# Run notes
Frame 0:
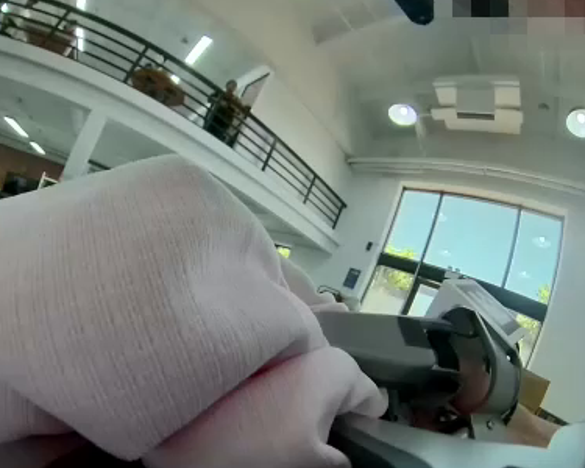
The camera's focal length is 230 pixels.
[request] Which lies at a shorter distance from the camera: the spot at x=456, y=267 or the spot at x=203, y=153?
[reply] the spot at x=203, y=153
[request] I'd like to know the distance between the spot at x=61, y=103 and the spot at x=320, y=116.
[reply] 5.07 m or so.
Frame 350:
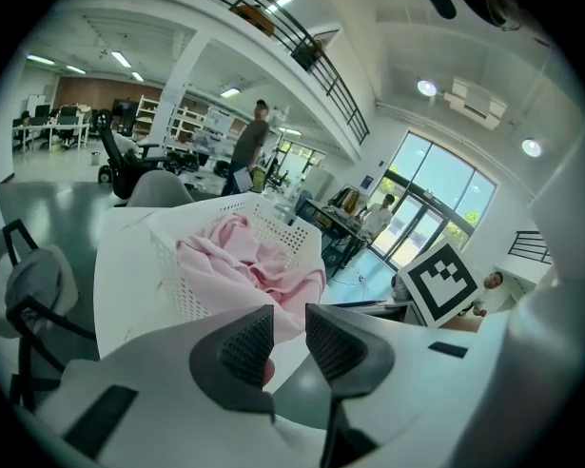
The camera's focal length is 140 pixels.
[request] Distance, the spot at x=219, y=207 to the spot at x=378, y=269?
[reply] Best guess: 4.37 m.
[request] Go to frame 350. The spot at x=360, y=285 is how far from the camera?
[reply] Roughly 2.60 m.
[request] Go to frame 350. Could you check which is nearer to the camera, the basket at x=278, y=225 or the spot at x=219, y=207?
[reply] Closer: the spot at x=219, y=207
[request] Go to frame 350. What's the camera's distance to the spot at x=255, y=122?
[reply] The camera is 1.63 m from the spot at x=255, y=122.
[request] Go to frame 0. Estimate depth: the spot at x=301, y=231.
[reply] Maybe 5.30 m.
